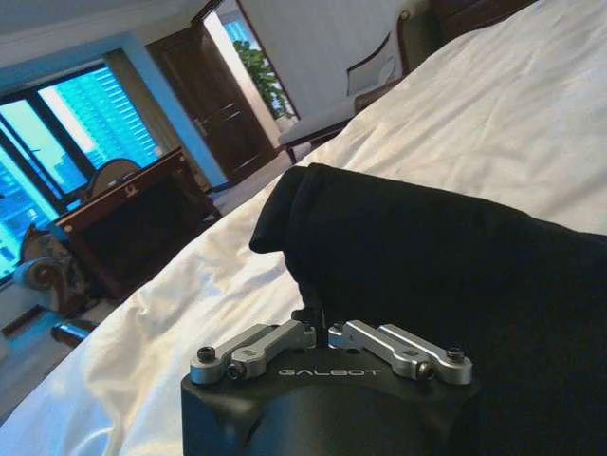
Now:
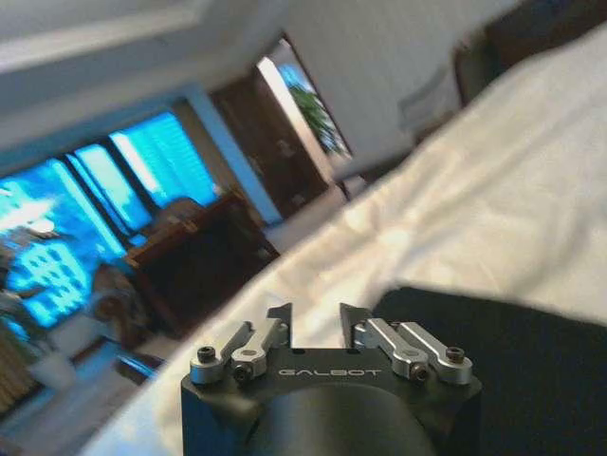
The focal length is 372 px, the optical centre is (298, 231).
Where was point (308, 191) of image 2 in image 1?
[255, 155]
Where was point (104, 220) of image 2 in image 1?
[33, 183]
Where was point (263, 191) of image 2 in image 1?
[208, 154]
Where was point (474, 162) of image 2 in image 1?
[397, 134]
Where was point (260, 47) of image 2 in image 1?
[205, 1]
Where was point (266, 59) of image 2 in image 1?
[210, 12]
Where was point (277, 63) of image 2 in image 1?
[222, 17]
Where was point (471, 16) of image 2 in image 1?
out of view
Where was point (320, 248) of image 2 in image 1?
[251, 213]
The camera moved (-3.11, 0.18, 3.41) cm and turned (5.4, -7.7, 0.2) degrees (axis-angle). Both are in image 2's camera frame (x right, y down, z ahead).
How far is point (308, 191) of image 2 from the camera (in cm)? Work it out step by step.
Match in image 1: (255, 155)
Lens distortion: small
Corrected for the turn = (255, 155) rotated by (-5.4, 7.7, -0.2) degrees = (305, 191)
Disparity in x = 305 - 308 = -3 px, too small to triangulate
Depth by eye ~ 498.1 cm
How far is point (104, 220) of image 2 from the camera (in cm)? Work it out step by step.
Match in image 1: (33, 183)
Lens distortion: small
Corrected for the turn = (33, 183) rotated by (-5.4, 7.7, -0.2) degrees = (104, 222)
Disparity in y = 222 - 220 = 2 px, too small to triangulate
Depth by eye ~ 400.7 cm
